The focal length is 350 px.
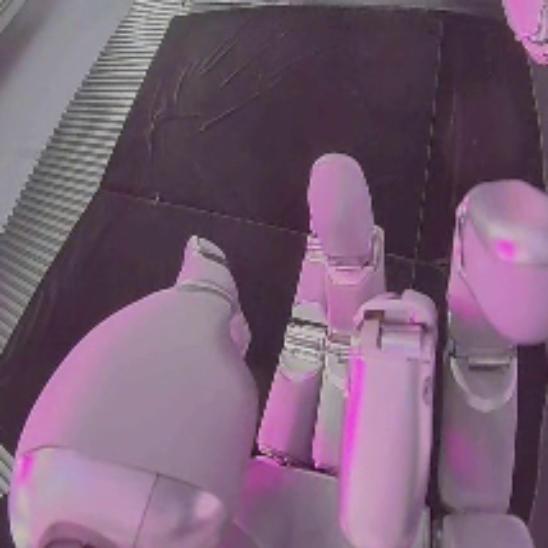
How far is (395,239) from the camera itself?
2.578 ft

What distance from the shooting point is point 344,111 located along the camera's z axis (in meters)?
0.936

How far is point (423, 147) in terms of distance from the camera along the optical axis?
2.769ft

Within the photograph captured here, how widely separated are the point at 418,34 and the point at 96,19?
161.6 cm

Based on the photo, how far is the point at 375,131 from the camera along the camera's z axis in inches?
35.11

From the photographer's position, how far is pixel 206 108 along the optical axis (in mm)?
1066

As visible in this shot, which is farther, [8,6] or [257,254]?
[8,6]

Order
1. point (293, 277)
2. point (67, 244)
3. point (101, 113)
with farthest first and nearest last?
1. point (101, 113)
2. point (67, 244)
3. point (293, 277)

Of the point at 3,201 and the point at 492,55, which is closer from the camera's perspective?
the point at 492,55

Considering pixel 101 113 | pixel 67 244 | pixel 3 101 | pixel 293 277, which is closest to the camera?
pixel 293 277

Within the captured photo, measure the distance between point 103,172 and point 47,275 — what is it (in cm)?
34.8

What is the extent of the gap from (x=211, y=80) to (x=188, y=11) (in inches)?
17.47

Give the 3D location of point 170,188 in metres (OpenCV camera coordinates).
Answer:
(-0.310, -0.207, 0.997)

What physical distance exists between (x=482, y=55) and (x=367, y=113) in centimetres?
43.0

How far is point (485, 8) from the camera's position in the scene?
37.46 inches

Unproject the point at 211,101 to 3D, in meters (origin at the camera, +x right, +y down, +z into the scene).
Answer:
(-0.202, -0.456, 1.072)

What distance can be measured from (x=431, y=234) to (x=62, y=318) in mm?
1003

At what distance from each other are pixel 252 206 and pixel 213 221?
0.110 meters

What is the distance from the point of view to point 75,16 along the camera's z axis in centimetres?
162.1

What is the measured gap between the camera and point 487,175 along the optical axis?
0.782 metres

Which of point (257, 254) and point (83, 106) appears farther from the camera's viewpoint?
point (83, 106)

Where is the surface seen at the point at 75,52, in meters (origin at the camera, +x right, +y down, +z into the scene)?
(-1.016, -0.923, 1.472)

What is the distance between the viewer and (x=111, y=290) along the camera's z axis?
90.6 cm
